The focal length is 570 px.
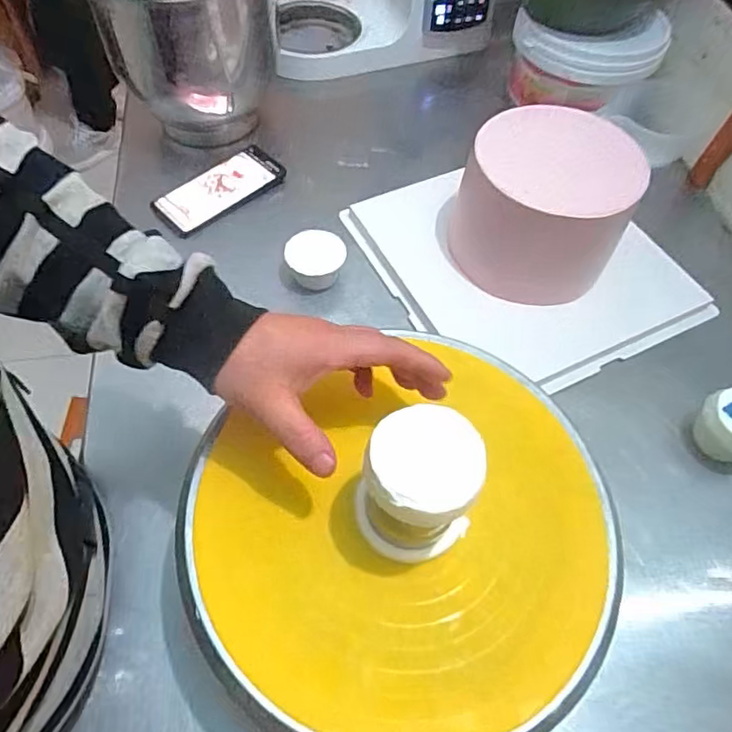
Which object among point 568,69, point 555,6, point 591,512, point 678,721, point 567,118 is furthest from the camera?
point 555,6

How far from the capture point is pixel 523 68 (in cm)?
79.5

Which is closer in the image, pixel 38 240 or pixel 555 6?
pixel 38 240

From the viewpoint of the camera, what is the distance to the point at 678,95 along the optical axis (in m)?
0.76

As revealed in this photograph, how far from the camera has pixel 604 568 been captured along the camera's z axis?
1.203 feet

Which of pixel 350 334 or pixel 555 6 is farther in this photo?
pixel 555 6

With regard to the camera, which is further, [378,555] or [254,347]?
[378,555]

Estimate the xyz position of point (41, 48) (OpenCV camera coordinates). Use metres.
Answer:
(-0.976, -0.955, 1.666)

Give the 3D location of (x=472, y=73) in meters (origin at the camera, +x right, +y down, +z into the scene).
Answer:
(0.176, -0.484, 0.928)

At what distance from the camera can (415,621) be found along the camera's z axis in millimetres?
351

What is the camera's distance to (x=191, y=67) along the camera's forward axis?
636 millimetres

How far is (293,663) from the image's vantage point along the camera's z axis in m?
0.34

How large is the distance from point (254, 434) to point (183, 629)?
0.608 ft

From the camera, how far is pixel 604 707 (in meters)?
0.45

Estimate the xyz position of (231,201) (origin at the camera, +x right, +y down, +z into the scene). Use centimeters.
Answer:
(-17.2, -21.1, 71.6)

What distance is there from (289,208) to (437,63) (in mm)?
404

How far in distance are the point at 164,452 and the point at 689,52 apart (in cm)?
81.5

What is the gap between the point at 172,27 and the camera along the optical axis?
1.946ft

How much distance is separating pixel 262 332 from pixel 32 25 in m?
1.84

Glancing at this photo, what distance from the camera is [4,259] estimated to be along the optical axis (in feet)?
1.01

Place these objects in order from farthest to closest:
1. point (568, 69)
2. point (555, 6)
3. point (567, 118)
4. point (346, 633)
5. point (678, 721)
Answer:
point (555, 6)
point (568, 69)
point (567, 118)
point (678, 721)
point (346, 633)

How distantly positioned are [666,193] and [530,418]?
1.650ft

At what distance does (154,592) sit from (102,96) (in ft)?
6.31
